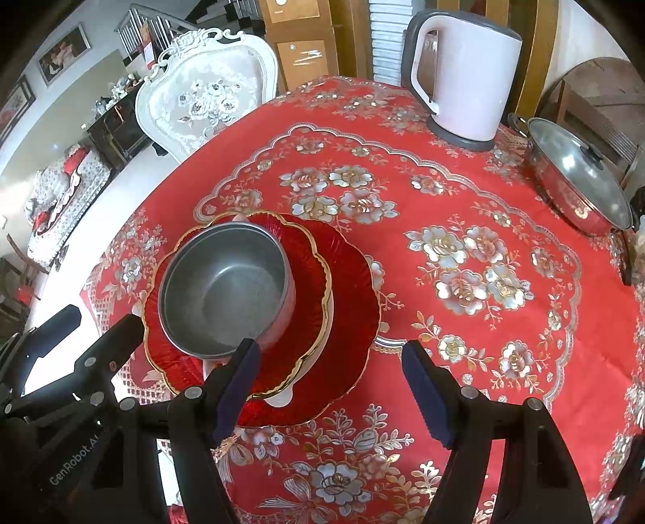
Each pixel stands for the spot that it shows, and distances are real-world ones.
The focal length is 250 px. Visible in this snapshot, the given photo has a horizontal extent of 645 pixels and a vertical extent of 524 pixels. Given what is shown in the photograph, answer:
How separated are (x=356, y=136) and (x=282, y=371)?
388 millimetres

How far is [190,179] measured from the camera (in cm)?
38.6

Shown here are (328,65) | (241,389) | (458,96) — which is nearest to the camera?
(241,389)

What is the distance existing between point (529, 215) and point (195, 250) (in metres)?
0.42

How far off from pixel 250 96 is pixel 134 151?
283.9 centimetres

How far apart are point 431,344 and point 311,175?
273mm

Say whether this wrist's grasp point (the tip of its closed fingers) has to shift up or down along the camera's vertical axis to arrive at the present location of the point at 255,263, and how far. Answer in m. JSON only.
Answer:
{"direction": "up", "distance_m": 0.048}

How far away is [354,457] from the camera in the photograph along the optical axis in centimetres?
18.3

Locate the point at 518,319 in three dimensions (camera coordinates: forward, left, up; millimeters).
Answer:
(217, -212, -47)

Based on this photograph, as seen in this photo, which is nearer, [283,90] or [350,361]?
[350,361]

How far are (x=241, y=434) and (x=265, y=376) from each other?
4.73 inches

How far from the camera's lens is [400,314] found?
0.785ft

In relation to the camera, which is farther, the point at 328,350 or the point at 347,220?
the point at 347,220

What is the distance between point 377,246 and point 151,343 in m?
0.25

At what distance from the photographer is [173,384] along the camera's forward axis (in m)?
0.14

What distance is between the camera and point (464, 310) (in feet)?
0.76

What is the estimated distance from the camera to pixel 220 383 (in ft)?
0.26

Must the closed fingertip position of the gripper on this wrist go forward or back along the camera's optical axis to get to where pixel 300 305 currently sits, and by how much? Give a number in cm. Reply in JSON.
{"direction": "forward", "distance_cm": 3.6}

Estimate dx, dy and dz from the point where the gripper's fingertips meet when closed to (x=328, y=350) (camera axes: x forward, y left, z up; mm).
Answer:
(52, 2, -19)

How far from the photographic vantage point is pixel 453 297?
0.24 meters

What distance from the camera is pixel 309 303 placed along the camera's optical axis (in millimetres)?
165

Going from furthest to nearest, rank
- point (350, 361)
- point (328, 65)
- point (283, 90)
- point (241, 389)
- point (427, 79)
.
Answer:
point (283, 90) > point (328, 65) > point (427, 79) > point (350, 361) > point (241, 389)

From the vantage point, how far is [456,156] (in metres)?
0.34

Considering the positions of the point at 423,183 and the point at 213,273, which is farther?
the point at 423,183

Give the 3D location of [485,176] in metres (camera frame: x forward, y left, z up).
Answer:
(0.312, -0.247, 0.159)

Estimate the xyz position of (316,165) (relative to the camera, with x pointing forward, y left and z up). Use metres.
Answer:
(0.350, 0.019, 0.170)

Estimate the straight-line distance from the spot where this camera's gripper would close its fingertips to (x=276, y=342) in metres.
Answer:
0.04
